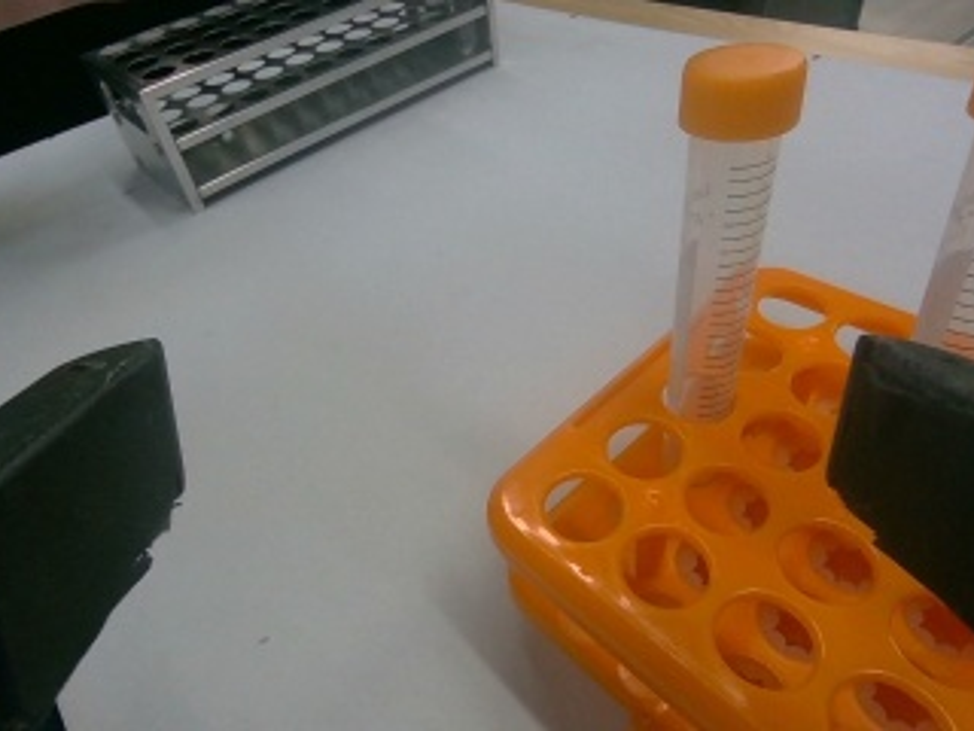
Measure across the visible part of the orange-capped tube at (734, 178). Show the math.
True span ≈ 8.3 cm
Edge pixels: (715, 418), (746, 45)
Apparent span = √((746 − 715)² + (418 − 45)²) = 374 px
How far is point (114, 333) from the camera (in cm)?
31.3
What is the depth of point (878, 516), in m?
0.079
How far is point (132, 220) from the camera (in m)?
0.392
